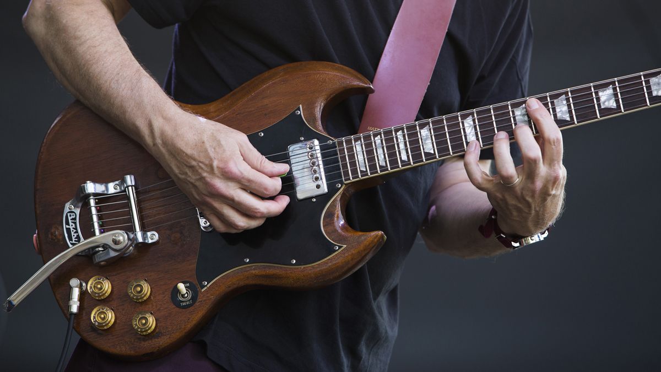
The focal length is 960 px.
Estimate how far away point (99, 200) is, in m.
1.12
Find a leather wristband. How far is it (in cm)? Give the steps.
Location: (506, 237)
Opposite edges: (480, 226), (542, 240)
Span in the image = sqrt((542 - 480)**2 + (240 - 226)**2) = 64 px
Physical span ~ 8.0 cm
Distance from the camera = focal length * physical span / span in the image = 960 * 8.0 / 64 = 120.0 cm
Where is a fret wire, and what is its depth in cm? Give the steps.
Location: (396, 148)
Opposite edges: (393, 128), (400, 167)
Span in the image = sqrt((400 - 393)**2 + (167 - 128)**2) = 40 px
Physical span ~ 4.7 cm
Distance from the camera = focal length * physical span / span in the image = 960 * 4.7 / 40 = 112.8 cm
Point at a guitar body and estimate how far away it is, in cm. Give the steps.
Location: (177, 221)
Opposite edges: (50, 276), (370, 91)
Span in the image = sqrt((370 - 50)**2 + (276 - 91)**2) = 370 px
Physical span ~ 42.7 cm
Distance from the camera = focal length * physical span / span in the image = 960 * 42.7 / 370 = 110.8 cm
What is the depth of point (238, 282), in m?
1.08
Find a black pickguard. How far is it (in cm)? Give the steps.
Location: (284, 226)
Opposite edges: (204, 287), (325, 136)
Span in the image = sqrt((325 - 204)**2 + (287 - 136)**2) = 193 px
Physical span ~ 22.1 cm
Distance from the camera = focal length * physical span / span in the image = 960 * 22.1 / 193 = 109.9 cm
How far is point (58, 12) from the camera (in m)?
1.12
